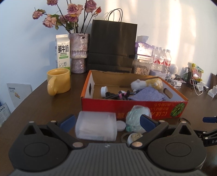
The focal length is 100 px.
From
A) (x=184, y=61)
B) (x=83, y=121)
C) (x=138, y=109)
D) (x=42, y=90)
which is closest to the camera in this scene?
(x=83, y=121)

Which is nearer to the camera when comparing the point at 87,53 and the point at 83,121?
the point at 83,121

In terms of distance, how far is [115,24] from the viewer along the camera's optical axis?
47.2 centimetres

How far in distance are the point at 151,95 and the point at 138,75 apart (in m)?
0.142

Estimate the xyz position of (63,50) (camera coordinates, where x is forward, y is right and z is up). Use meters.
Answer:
(0.463, -0.234, 0.211)

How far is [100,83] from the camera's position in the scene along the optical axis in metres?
0.446

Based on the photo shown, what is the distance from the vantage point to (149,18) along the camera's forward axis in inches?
20.71

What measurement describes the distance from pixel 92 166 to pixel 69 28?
0.598 meters

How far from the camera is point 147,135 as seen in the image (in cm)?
6.9

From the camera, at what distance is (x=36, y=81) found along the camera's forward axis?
70.5 cm

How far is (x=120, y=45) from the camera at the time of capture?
51.9 cm

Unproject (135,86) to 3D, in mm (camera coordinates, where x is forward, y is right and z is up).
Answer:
(402, 112, 16)

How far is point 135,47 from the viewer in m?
0.515

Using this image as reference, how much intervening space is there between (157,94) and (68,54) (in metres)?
0.471

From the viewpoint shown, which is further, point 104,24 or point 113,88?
point 104,24

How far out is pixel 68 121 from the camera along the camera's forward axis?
0.109 meters

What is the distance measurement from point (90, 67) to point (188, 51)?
0.826 metres
